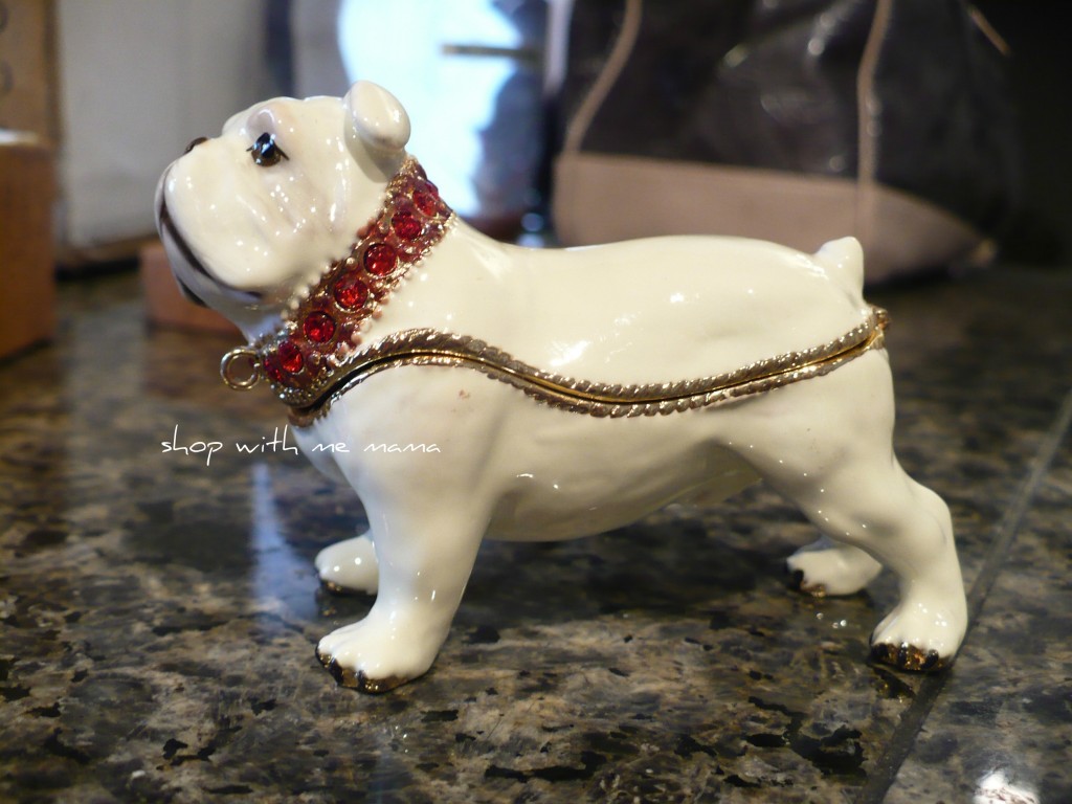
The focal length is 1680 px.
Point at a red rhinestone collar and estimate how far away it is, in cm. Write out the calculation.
Pixel: (347, 296)
Endpoints: (246, 388), (434, 186)
Size in the image = √((434 − 246)² + (388 − 186)²) = 276 px
True size ≈ 2.6 cm
Distance from the camera = focal length × true size ÷ size in the image = 1680 × 2.6 ÷ 276 = 15.8 cm
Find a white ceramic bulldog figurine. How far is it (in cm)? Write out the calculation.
Pixel: (537, 378)
Endpoints: (164, 237), (948, 527)
Size in the image = √((948 − 164)² + (527 − 237)²) = 836 px
True size ≈ 8.0 cm
Distance from the camera = focal length × true size ÷ size in the image = 1680 × 8.0 ÷ 836 = 16.1 cm
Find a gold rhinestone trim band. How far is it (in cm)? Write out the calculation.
Pixel: (599, 393)
Endpoints: (291, 409), (883, 345)
Size in the image = √((883 − 291)² + (409 − 345)²) = 595 px
True size ≈ 5.7 cm
Distance from the camera = focal length × true size ÷ size in the image = 1680 × 5.7 ÷ 595 = 16.1 cm
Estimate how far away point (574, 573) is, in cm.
18.9
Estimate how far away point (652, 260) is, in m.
0.166
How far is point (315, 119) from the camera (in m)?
0.157
